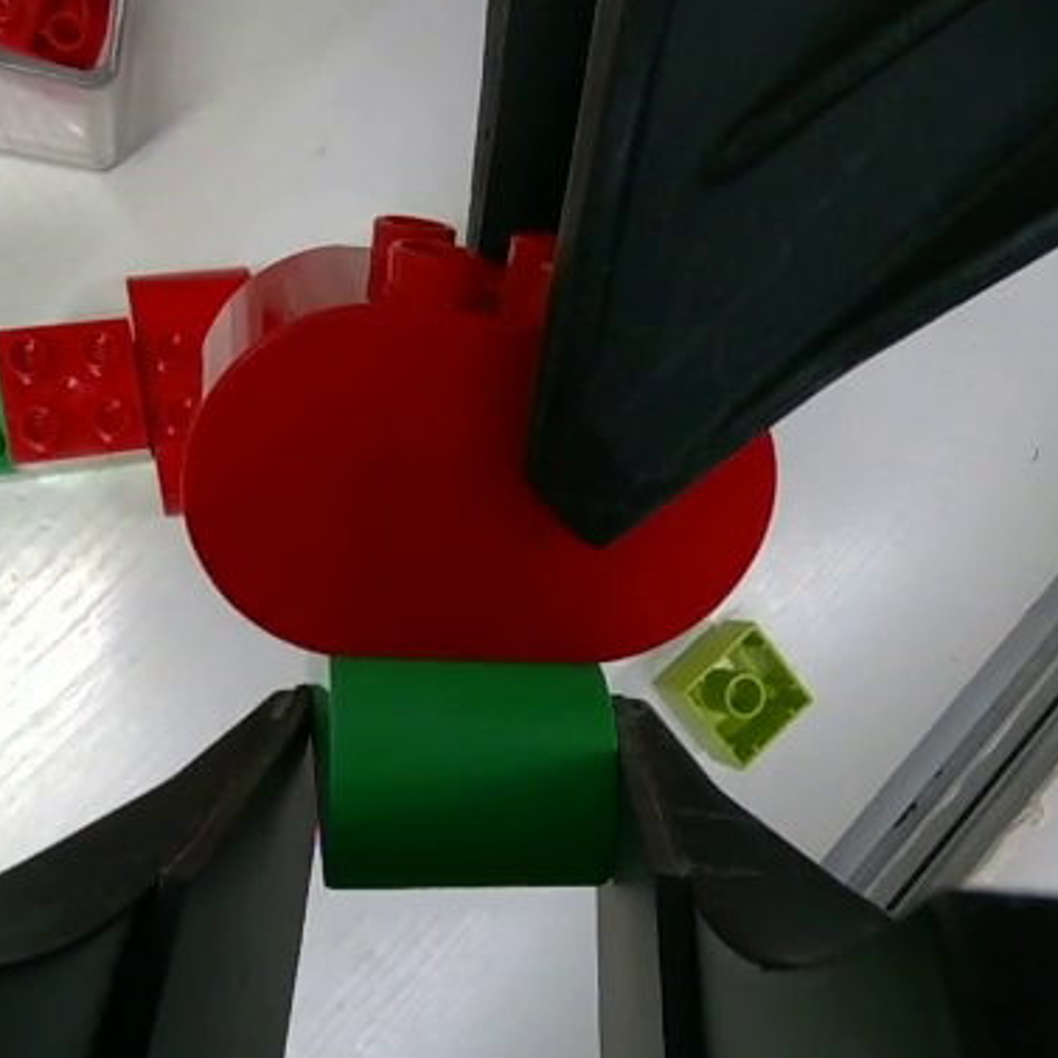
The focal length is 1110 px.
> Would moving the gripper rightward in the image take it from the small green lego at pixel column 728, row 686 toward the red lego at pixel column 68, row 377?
no
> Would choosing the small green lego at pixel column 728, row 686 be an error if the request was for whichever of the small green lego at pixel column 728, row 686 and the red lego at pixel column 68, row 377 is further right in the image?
no
